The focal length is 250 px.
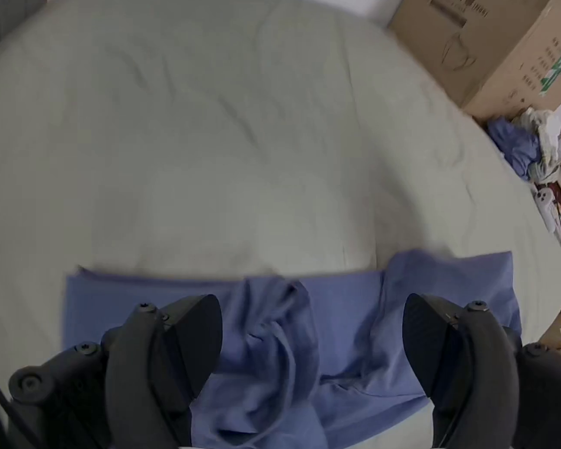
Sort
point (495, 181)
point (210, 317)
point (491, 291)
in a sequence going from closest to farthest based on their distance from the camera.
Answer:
1. point (210, 317)
2. point (491, 291)
3. point (495, 181)

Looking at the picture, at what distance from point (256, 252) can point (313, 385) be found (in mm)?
125

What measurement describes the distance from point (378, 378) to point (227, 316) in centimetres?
13.1

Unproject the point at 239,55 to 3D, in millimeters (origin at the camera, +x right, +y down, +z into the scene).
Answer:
(-80, -285, 351)

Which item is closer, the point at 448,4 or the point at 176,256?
the point at 176,256

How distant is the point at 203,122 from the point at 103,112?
14.2 centimetres

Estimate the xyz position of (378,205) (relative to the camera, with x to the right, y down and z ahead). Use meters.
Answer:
(0.118, -0.022, 0.281)

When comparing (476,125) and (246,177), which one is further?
(476,125)

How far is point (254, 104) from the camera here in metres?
0.304

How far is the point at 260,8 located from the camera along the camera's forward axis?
48.8 cm

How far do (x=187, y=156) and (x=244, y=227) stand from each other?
102 mm

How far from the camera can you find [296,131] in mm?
300

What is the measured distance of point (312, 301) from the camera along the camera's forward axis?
20.6 cm

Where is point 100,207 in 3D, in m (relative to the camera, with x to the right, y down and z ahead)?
(-0.177, -0.009, 0.203)

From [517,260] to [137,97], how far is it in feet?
2.214

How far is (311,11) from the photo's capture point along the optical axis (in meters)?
0.567

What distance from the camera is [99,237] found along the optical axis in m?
0.193

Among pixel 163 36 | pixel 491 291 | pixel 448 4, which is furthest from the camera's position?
pixel 448 4

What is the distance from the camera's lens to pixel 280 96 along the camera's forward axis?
0.324m

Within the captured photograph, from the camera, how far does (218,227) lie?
0.226 meters

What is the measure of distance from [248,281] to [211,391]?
0.098 metres

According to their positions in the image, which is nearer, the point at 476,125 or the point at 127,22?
the point at 127,22

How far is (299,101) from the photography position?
1.080ft
